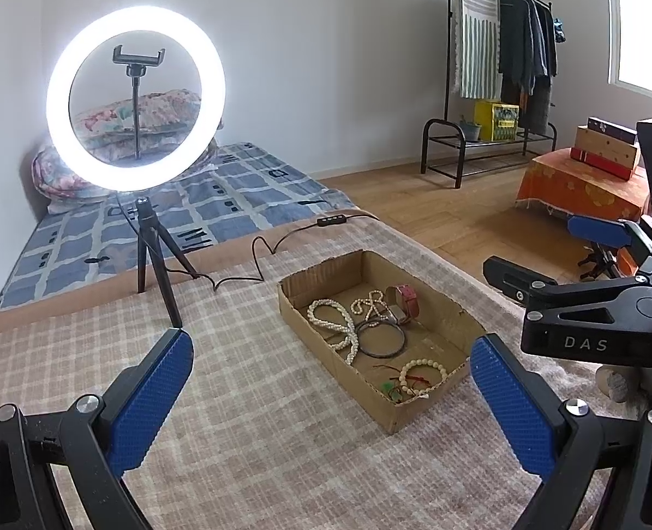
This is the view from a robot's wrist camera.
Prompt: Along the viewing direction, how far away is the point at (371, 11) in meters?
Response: 1.60 meters.

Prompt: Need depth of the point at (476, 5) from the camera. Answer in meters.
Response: 1.47 meters.

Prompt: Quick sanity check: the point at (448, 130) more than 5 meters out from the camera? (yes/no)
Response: No.

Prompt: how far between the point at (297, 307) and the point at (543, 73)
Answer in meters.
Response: 2.31 meters.

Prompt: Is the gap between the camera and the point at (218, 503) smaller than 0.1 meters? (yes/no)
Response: No.

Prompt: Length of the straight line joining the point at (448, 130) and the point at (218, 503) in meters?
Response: 2.33 meters.

